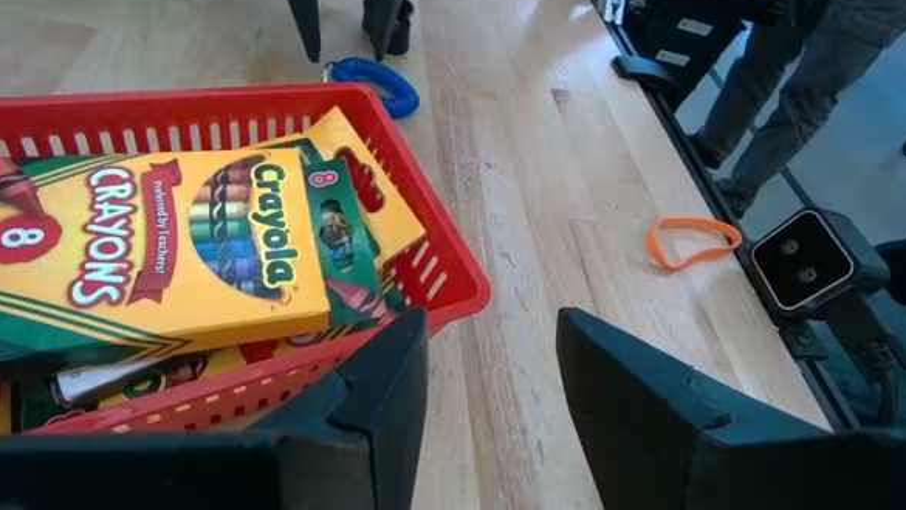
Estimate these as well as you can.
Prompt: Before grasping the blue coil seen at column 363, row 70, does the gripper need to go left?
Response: yes

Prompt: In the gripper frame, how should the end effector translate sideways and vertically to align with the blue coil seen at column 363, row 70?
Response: To center the blue coil seen at column 363, row 70 on the tool axis, the gripper moves 6.2 centimetres to the left and 4.6 centimetres up.

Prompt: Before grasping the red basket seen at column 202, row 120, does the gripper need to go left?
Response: yes

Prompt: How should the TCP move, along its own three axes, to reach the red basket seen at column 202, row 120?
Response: Move the gripper 10.1 centimetres to the left, 3.3 centimetres up and 8.9 centimetres forward.

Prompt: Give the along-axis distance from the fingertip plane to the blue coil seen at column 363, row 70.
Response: 22.0 centimetres ahead.

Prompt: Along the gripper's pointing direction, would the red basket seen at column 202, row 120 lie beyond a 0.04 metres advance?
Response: yes

